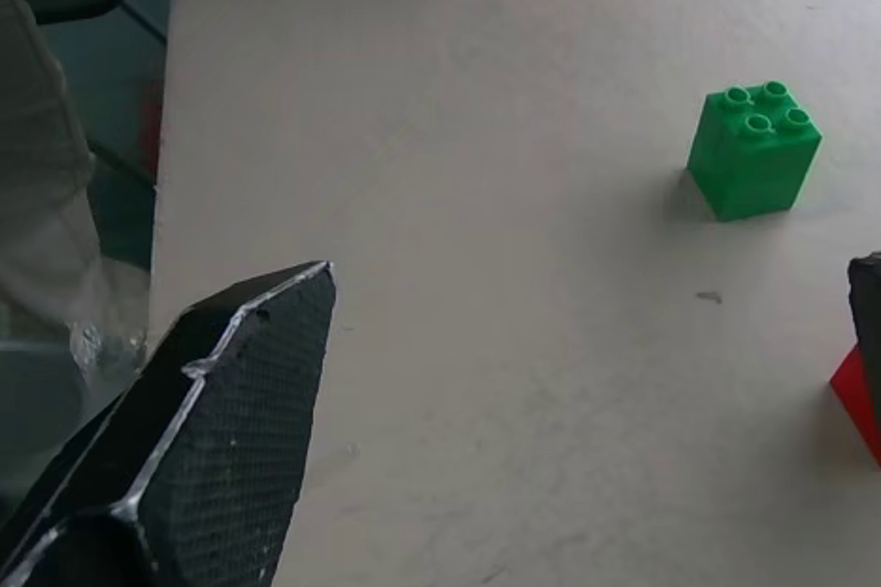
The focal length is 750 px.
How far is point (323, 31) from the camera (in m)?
0.337
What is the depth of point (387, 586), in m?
0.182
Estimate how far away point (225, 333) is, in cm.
7.2
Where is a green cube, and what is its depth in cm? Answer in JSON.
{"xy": [757, 142], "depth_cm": 25.4}
